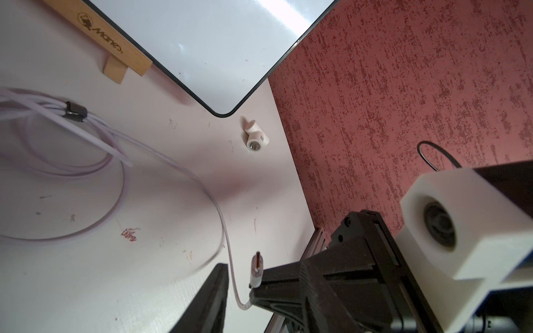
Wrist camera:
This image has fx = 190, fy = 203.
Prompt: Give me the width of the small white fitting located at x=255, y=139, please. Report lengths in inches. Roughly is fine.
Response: 2 in

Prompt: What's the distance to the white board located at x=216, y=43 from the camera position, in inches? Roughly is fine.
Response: 9 in

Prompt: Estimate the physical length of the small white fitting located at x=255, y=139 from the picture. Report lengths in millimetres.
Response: 71 mm

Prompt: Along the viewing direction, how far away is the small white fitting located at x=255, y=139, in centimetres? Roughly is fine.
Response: 44 cm

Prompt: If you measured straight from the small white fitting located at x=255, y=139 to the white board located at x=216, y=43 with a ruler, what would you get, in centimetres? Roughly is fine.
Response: 22 cm

